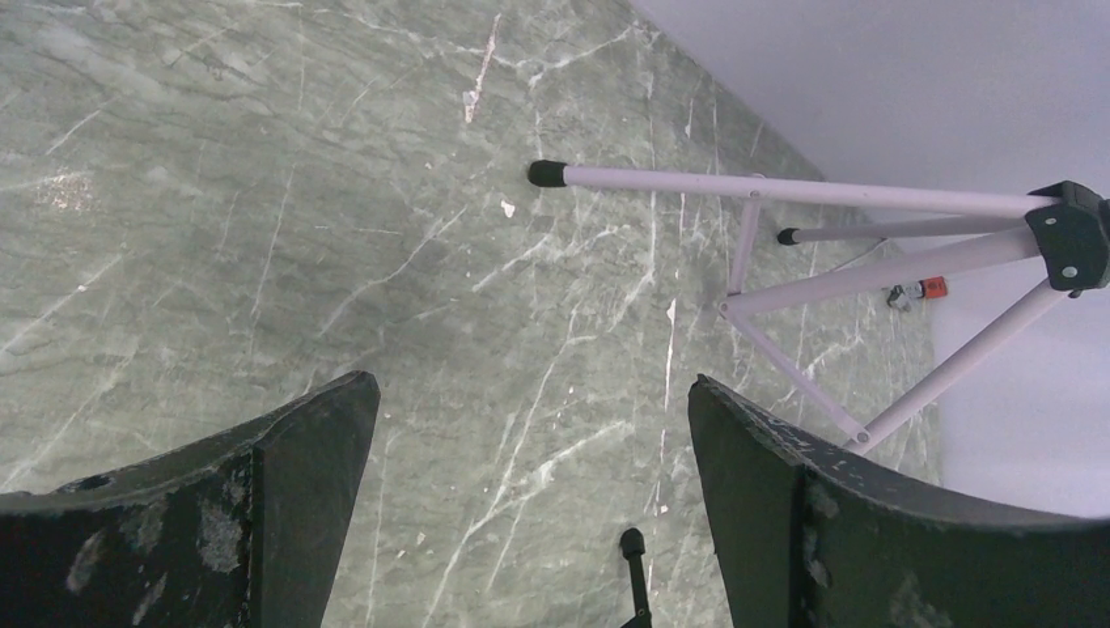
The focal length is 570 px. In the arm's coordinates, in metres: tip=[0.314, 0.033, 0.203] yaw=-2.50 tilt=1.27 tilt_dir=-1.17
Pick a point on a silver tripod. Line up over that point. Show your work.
Silver tripod: at (1050, 223)
Where the gripper would land: (315, 434)
Offset right in the image ≈ 0.292 m
Offset up in the image ≈ 0.112 m
Image right, in the arm's axes = (cos(yaw), sin(yaw)) = (cos(-2.50), sin(-2.50)) = (-0.801, -0.598)
Image up, in the arm's axes = (-sin(yaw), cos(yaw)) = (0.598, -0.801)
Move = offset right * image right + offset up * image up = 0.292 * (-0.801, -0.598) + 0.112 * (0.598, -0.801) = (-0.167, -0.264) m
Goal = tip + move = (0.314, 0.033) + (-0.167, -0.264) = (0.147, -0.231) m
Length of the move = sqrt((-0.167)^2 + (-0.264)^2) = 0.312 m
Lined up already (within 0.02 m)? 0.312 >= 0.02, so no
